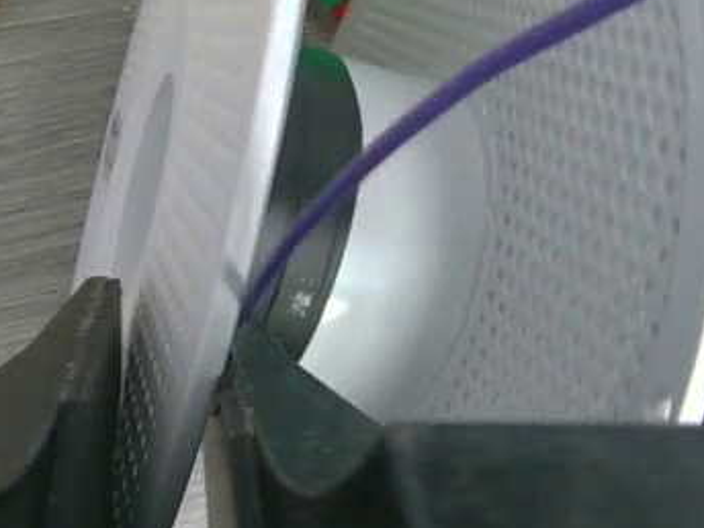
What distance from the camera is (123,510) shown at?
116 millimetres

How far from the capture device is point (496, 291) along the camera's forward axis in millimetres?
168

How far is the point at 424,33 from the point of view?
20.9cm

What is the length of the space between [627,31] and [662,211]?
0.101ft

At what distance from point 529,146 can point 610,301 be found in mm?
36

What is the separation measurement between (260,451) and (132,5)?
0.244 m

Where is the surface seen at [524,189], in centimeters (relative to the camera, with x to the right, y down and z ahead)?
(2.9, -1.3, 16.5)

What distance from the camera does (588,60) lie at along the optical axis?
154mm

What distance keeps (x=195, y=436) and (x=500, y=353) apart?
7.1cm

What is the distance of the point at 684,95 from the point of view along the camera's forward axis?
135 mm

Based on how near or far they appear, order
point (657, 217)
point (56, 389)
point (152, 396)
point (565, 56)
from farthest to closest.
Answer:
point (565, 56) > point (657, 217) > point (152, 396) > point (56, 389)

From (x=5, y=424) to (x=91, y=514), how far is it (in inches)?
0.86

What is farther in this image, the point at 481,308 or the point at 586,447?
the point at 481,308

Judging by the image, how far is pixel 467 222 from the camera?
0.177 metres

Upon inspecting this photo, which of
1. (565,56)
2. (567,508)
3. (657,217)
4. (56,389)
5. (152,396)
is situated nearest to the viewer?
(567,508)

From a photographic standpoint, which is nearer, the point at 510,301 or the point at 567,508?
the point at 567,508

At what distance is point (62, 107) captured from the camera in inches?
10.99

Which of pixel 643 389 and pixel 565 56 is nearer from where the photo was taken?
pixel 643 389

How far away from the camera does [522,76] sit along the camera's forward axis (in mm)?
169

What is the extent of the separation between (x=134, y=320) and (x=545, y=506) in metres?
0.106

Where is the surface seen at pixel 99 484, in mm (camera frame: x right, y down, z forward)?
(-30, 26, 103)

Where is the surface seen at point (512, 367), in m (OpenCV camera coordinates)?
(0.026, 0.017, 0.159)

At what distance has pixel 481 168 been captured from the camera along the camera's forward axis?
0.581 ft
